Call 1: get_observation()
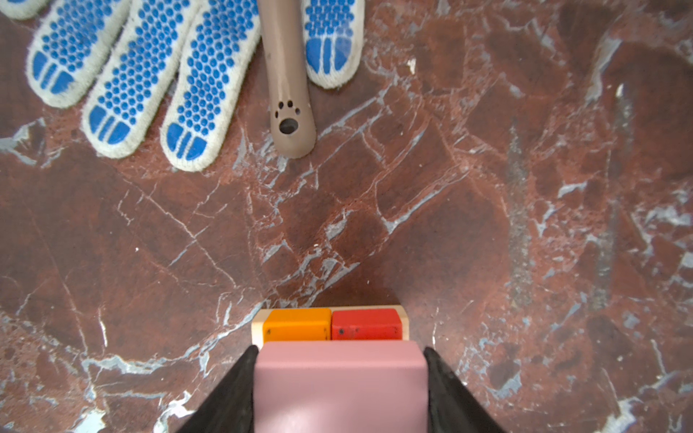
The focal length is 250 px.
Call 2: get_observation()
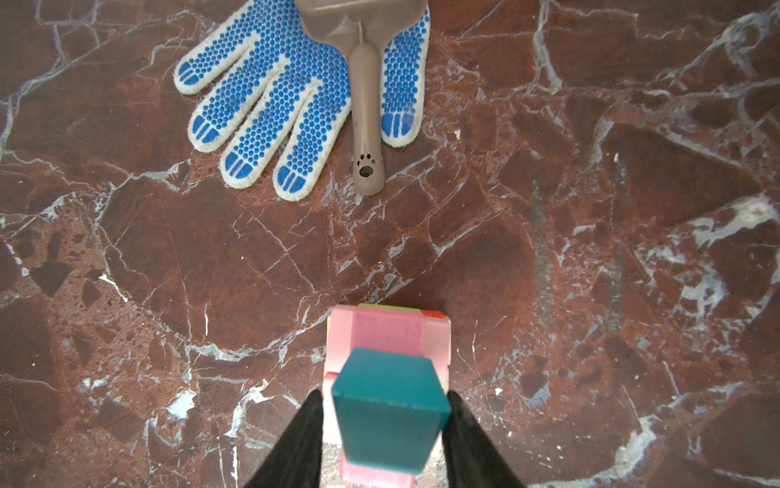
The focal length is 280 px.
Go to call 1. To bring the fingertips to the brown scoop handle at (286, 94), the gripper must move 0.02 meters to the left, 0.08 meters up and 0.06 meters forward.
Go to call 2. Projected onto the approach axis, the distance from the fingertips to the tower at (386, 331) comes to 0.03 meters.
